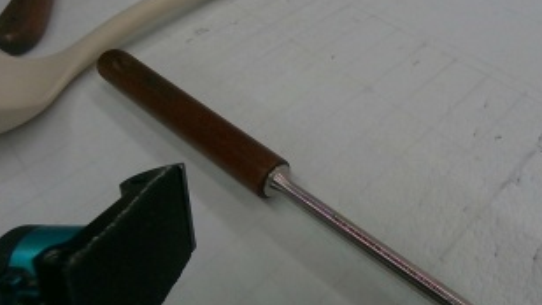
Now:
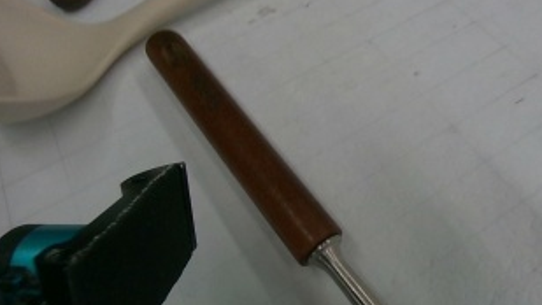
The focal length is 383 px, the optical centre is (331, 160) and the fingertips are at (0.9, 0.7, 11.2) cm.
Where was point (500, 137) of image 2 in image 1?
[406, 89]
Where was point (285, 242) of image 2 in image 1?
[242, 183]
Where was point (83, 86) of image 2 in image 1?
[41, 102]
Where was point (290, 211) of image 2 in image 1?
[241, 154]
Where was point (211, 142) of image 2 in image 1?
[167, 125]
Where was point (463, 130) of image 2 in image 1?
[376, 88]
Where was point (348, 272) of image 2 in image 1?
[298, 190]
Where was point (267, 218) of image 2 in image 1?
[224, 166]
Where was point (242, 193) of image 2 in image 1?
[201, 158]
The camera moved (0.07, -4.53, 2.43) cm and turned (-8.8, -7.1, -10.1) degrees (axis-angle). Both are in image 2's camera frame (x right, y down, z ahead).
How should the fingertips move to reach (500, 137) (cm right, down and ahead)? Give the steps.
Match in image 1: (406, 89)
Lens distortion: small
With the camera's turn undone = (406, 89) rotated by (8.8, 7.1, 10.1) degrees = (478, 42)
Disparity in y = 42 - 137 = -95 px
Pixels from centre = 42 - 160 = -118 px
Depth = (focal length × move down - pixels from centre × move ahead) / disparity = (383 × (-4.53) - (-118) × 2.43) / (-95) = (-1734.99 - (-286.74)) / (-95) = -1448.25 / (-95) = 15.2 cm
Right of the camera = (x - centre x) × depth / focal length = (500 - 331) × 15.2 / 383 = 6.7 cm
Down from the camera = (y - centre y) × depth / focal length = (137 - 160) × 15.2 / 383 = -0.9 cm
Offset = (right, down, depth) - fingertips = (6.7, -0.9, 15.2) - (0.9, 0.7, 11.2) = (5.8, -1.6, 4.0) cm
Between the fingers? no
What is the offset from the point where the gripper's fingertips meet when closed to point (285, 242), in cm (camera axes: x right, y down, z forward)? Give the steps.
Match in image 1: (242, 183)
Lens distortion: small
With the camera's turn undone = (242, 183) rotated by (8.8, 7.1, 10.1) degrees = (293, 113)
Disparity in y = 113 - 242 = -129 px
Pixels from centre = 113 - 160 = -47 px
Depth = (focal length × move down - pixels from centre × move ahead) / disparity = (383 × (-4.53) - (-47) × 2.43) / (-129) = (-1734.99 - (-114.21)) / (-129) = -1620.78 / (-129) = 12.6 cm
Right of the camera = (x - centre x) × depth / focal length = (285 - 331) × 12.6 / 383 = -1.5 cm
Down from the camera = (y - centre y) × depth / focal length = (242 - 160) × 12.6 / 383 = 2.7 cm
Offset = (right, down, depth) - fingertips = (-1.5, 2.7, 12.6) - (0.9, 0.7, 11.2) = (-2.4, 2.0, 1.4) cm
Between the fingers? no
